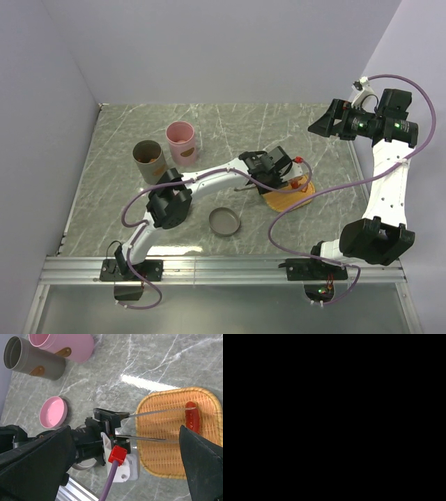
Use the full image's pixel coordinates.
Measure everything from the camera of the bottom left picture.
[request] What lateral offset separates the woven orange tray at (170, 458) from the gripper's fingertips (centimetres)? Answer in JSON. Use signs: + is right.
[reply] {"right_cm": 9.6}
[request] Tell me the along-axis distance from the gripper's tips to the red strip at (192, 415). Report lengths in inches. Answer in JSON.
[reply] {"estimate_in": 6.3}
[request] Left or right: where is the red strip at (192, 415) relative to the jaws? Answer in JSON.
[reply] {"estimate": "right"}
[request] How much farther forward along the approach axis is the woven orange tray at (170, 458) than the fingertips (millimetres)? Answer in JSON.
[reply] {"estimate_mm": 106}
